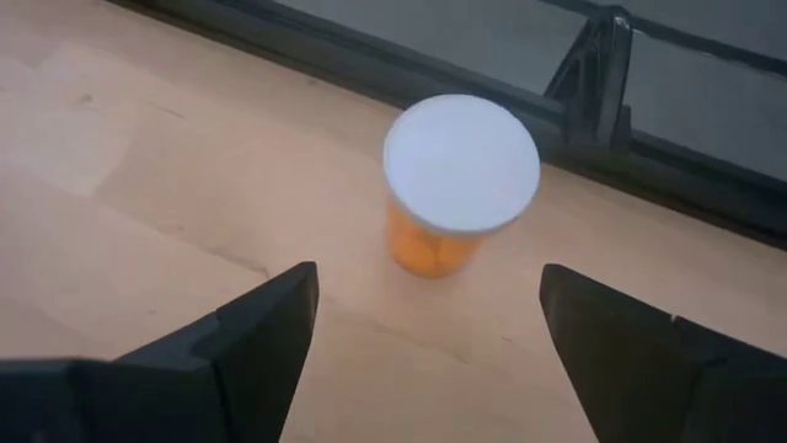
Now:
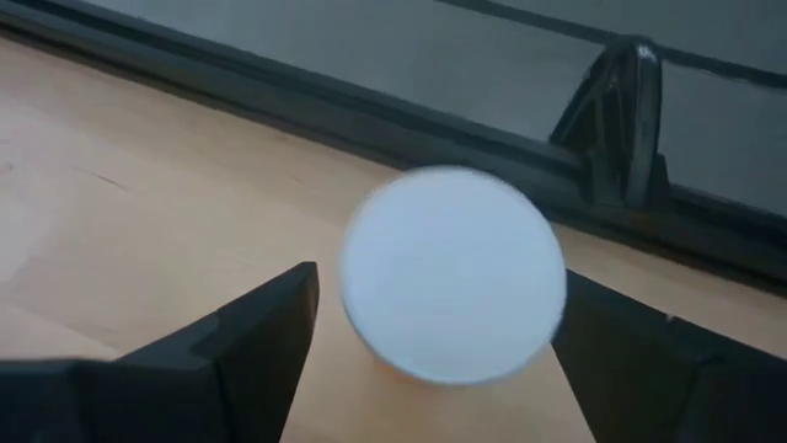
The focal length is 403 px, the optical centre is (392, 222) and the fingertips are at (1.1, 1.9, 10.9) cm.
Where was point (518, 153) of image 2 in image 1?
[512, 100]
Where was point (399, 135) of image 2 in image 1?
[410, 81]
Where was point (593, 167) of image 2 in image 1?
[571, 113]
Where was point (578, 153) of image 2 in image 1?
[562, 102]
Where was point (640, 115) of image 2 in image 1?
[610, 71]
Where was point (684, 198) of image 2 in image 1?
[642, 141]
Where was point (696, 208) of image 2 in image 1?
[651, 149]
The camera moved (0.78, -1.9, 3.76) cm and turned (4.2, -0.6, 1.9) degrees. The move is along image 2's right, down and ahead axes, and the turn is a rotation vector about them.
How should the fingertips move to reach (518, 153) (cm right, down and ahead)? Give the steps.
In image 1: (512, 100)
Lens distortion: small
Corrected for the turn = (512, 100) rotated by (-4.2, 0.6, -1.9) degrees = (511, 127)
Disparity in y = 127 - 153 = -26 px
Pixels from centre = 127 - 222 = -95 px
Depth = (focal length * move down - pixels from centre * move ahead) / disparity = (403 * (-1.9) - (-95) * 3.76) / (-26) = (-765.7 - (-357.2)) / (-26) = -408.5 / (-26) = 15.7 cm
Right of the camera = (x - centre x) * depth / focal length = (518 - 392) * 15.7 / 403 = 4.9 cm
Down from the camera = (y - centre y) * depth / focal length = (153 - 222) * 15.7 / 403 = -2.7 cm
Offset = (right, down, depth) - fingertips = (4.9, -2.7, 15.7) - (1.1, 1.9, 10.9) = (3.8, -4.6, 4.8) cm
Between the fingers? no
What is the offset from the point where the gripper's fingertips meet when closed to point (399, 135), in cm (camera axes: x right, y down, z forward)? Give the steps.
In image 1: (410, 81)
Lens distortion: small, but the parallax is too slight for a reliable depth
Depth by eye ~ 16.8 cm
Right of the camera = (x - centre x) * depth / focal length = (399 - 392) * 16.8 / 403 = 0.3 cm
Down from the camera = (y - centre y) * depth / focal length = (135 - 222) * 16.8 / 403 = -3.6 cm
Offset = (right, down, depth) - fingertips = (0.3, -3.6, 16.8) - (1.1, 1.9, 10.9) = (-0.8, -5.5, 5.9) cm
Between the fingers? no
